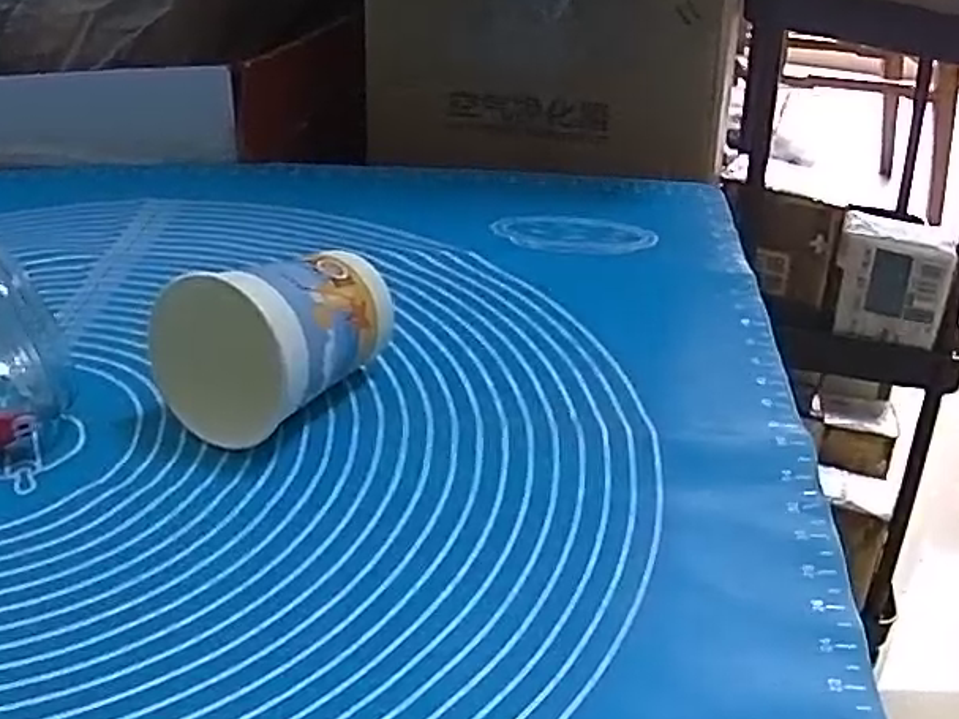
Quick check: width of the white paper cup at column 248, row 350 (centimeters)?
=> 5.9
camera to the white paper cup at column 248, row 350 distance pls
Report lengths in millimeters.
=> 435
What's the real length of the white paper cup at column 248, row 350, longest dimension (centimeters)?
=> 9.9
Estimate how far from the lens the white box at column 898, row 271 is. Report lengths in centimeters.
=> 79.0
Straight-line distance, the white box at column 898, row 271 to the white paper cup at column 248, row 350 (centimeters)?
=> 56.5
